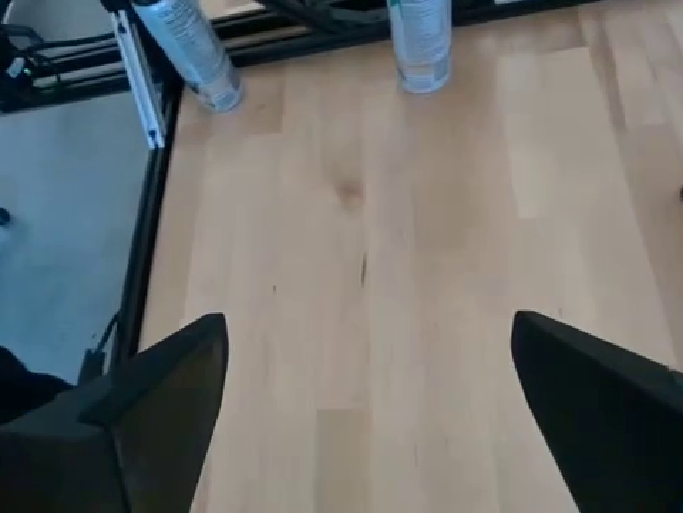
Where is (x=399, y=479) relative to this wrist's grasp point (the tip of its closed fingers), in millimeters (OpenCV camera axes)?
(39, 158, 257)

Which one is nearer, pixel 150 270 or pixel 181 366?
pixel 181 366

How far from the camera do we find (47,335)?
4.997ft

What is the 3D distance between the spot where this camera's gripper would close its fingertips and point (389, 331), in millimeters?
310

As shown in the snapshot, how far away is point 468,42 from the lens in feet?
1.71

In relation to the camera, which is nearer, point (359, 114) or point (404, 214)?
point (404, 214)

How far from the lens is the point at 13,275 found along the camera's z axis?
1661 mm

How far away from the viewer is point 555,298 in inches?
15.50

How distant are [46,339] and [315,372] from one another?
1.48m

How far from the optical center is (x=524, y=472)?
0.35 m

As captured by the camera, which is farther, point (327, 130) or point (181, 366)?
point (327, 130)

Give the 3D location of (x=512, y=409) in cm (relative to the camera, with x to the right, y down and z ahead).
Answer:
(13.5, 12.1, 36.9)

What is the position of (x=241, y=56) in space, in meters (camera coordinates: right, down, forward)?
(-0.127, -0.252, 0.576)

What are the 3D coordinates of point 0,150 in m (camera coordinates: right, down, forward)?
(-1.501, -0.467, 1.963)

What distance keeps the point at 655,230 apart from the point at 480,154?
16.4 cm

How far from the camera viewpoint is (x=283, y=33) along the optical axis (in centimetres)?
57.2

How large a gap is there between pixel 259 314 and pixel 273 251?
2.60 inches

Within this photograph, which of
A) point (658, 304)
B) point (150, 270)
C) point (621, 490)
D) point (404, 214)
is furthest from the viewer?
point (150, 270)

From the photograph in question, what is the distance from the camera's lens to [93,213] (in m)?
1.69

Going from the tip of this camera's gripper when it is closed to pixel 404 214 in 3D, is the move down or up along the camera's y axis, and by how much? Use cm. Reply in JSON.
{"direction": "up", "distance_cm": 5.9}

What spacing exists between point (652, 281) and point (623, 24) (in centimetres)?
28.2

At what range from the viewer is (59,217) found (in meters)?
1.72

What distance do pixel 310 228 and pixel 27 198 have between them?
1827 millimetres

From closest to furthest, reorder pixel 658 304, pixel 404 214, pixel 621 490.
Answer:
pixel 621 490
pixel 658 304
pixel 404 214

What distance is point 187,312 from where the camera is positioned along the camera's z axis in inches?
18.35

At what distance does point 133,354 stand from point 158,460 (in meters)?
0.44

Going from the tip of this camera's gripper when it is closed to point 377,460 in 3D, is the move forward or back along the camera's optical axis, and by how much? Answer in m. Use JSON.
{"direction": "forward", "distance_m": 0.266}
